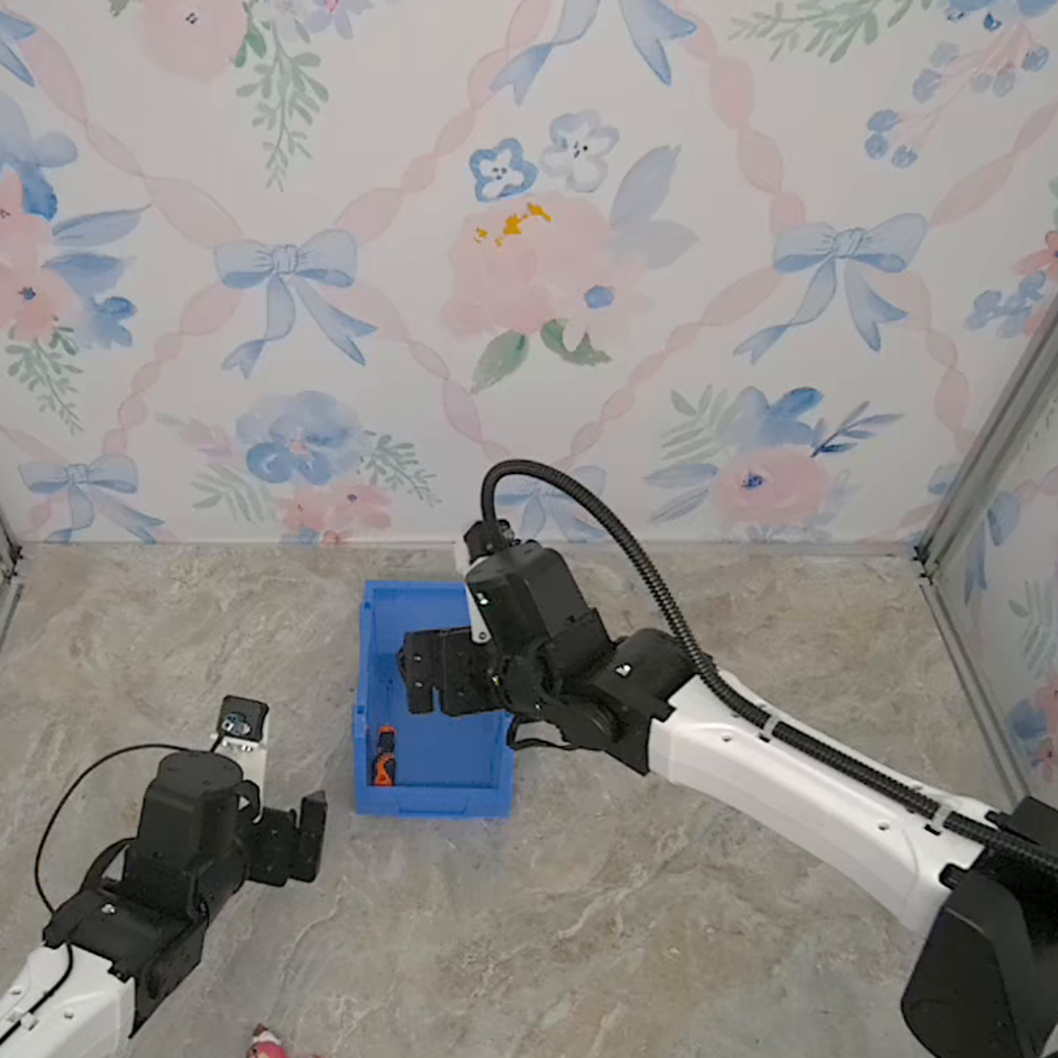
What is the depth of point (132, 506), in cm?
121.4
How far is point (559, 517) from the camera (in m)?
1.226
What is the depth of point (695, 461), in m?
1.166
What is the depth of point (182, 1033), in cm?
86.0
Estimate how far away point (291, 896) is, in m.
0.941
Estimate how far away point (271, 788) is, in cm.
101.4
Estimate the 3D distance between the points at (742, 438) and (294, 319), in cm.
53.0
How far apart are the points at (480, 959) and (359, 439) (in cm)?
59.5
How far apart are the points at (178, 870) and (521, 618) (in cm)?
27.6
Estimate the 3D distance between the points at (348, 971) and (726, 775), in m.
0.470
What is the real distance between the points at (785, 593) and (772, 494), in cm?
12.4
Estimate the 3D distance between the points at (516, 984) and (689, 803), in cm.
26.7
